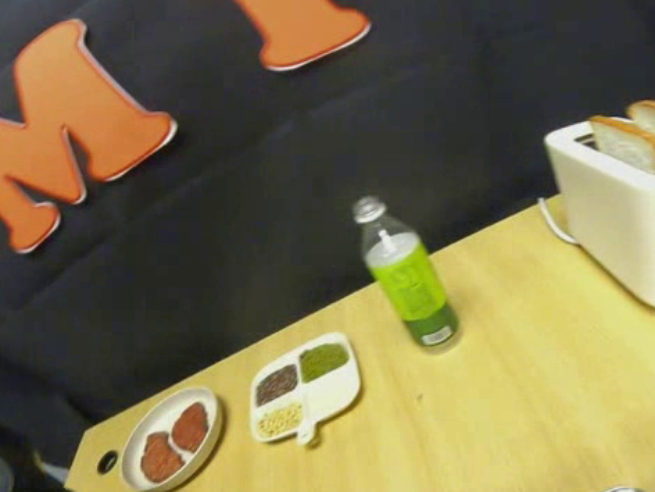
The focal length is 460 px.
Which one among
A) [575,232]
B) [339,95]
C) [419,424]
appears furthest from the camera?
[339,95]

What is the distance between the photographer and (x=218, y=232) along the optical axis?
677 mm

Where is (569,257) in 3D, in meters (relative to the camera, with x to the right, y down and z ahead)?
(0.318, -0.001, 0.528)

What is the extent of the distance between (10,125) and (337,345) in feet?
2.058

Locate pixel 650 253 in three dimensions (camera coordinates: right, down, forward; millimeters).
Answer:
(300, -15, 339)

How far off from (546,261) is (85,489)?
0.872m

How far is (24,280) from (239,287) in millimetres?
389

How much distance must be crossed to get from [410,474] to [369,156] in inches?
19.09

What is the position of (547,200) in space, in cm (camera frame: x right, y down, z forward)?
(36.3, -10.5, 68.2)

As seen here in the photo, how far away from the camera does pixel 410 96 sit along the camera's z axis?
0.611 meters

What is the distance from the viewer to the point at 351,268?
2.394 feet

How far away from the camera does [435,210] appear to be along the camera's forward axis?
0.696 metres

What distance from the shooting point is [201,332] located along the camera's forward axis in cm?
75.6

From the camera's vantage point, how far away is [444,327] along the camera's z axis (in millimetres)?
480

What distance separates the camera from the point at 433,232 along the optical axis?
71.5 cm

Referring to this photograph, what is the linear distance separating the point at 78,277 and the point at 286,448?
47.7cm

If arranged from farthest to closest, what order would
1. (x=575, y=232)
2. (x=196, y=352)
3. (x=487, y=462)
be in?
1. (x=196, y=352)
2. (x=575, y=232)
3. (x=487, y=462)

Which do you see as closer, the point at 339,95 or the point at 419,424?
the point at 419,424

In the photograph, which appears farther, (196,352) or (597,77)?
(196,352)

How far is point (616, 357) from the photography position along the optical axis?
1.185 ft

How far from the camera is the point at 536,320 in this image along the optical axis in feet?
1.530

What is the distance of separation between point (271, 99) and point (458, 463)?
1.824 feet

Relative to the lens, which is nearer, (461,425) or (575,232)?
(461,425)
